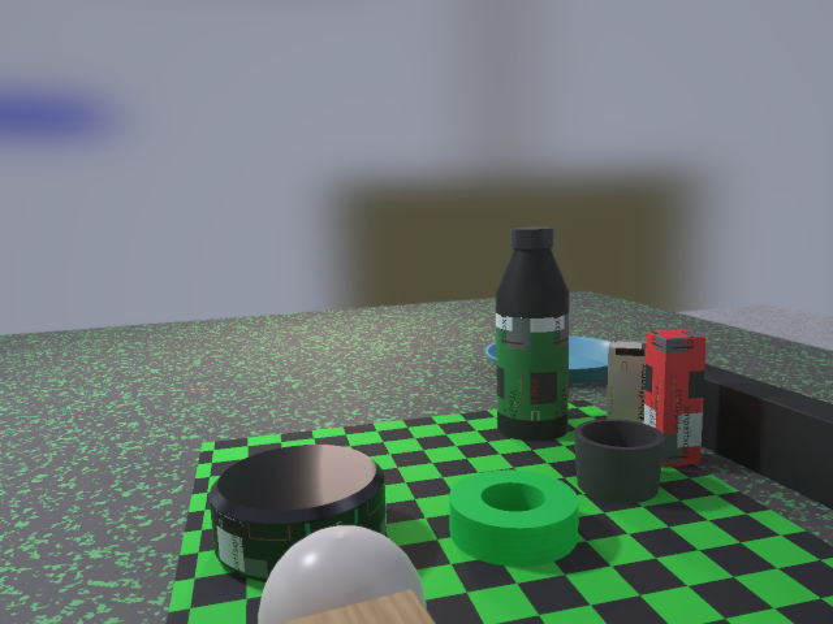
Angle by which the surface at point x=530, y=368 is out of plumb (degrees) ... 0
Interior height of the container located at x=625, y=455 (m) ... 0.029
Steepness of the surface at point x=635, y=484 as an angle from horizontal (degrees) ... 86
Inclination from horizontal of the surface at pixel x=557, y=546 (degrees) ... 90
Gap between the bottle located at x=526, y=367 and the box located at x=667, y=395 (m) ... 0.056
